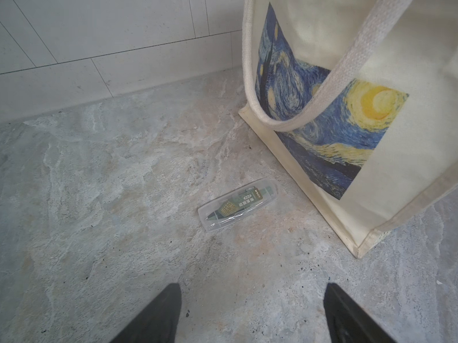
planar TCP move to the canvas bag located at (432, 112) (m): right by 0.13 / up by 0.07
